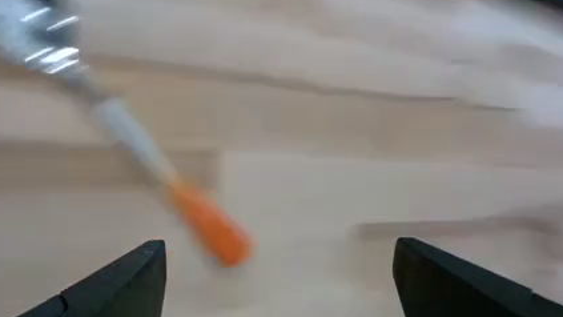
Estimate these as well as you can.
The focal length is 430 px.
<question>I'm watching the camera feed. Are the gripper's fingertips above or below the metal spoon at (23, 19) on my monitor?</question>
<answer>The gripper's fingertips appear below the metal spoon at (23, 19) in the image.</answer>
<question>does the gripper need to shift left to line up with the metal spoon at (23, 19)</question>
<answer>yes</answer>
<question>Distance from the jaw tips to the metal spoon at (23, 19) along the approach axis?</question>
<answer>About 13.0 cm along the axis.</answer>
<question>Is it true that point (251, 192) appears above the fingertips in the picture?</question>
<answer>Yes.</answer>
